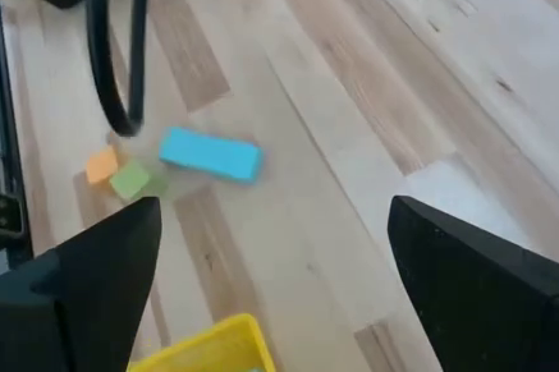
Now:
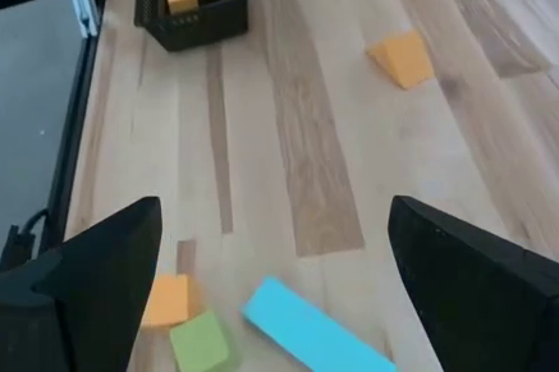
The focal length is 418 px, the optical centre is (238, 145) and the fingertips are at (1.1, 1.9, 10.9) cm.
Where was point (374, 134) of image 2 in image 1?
[226, 19]
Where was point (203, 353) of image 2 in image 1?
[133, 183]
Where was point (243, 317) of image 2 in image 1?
[161, 161]
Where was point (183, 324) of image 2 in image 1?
[116, 173]
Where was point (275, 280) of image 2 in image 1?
[177, 128]
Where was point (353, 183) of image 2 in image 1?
[216, 55]
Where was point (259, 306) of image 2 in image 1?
[170, 148]
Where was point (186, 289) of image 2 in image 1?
[113, 153]
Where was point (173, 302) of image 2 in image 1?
[106, 163]
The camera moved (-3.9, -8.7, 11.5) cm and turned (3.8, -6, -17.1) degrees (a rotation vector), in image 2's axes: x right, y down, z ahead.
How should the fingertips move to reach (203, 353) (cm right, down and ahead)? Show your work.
Match in image 1: (133, 183)
Lens distortion: small
With the camera's turn undone = (133, 183) rotated by (-3.8, 6, 17.1) degrees = (167, 184)
Disparity in y = 184 - 353 = -169 px
Pixels from centre = 184 - 145 = 39 px
Depth = (focal length × move down - pixels from centre × move ahead) / disparity = (418 × (-8.7) - 39 × 11.5) / (-169) = (-3636.6 - 448.5) / (-169) = -4085.1 / (-169) = 24.2 cm
Right of the camera ≈ -2.1 cm
Down from the camera ≈ 12.2 cm
From the fingertips = (right, down, depth) - fingertips = (-2.1, 12.2, 24.2) - (1.1, 1.9, 10.9) = (-3.2, 10.3, 13.3) cm
Between the fingers? no
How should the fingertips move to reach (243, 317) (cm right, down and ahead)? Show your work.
Match in image 1: (161, 161)
Lens distortion: small
With the camera's turn undone = (161, 161) rotated by (-3.8, 6, 17.1) degrees = (199, 171)
Disparity in y = 171 - 317 = -146 px
Pixels from centre = 171 - 145 = 26 px
Depth = (focal length × move down - pixels from centre × move ahead) / disparity = (418 × (-8.7) - 26 × 11.5) / (-146) = (-3636.6 - 299) / (-146) = -3935.6 / (-146) = 27.0 cm
Right of the camera = (x - centre x) × depth / focal length = (243 - 238) × 27.0 / 418 = 0.3 cm
Down from the camera = (y - centre y) × depth / focal length = (317 - 145) × 27.0 / 418 = 11.1 cm
From the fingertips = (right, down, depth) - fingertips = (0.3, 11.1, 27.0) - (1.1, 1.9, 10.9) = (-0.8, 9.2, 16.1) cm
Between the fingers? no
